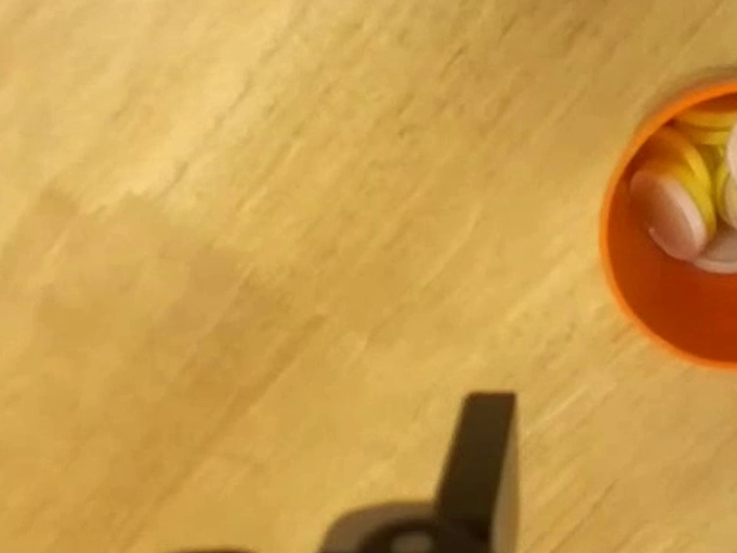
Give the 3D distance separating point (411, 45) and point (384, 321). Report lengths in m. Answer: 0.094
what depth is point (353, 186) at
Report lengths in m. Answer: 0.382
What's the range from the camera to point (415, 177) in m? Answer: 0.376
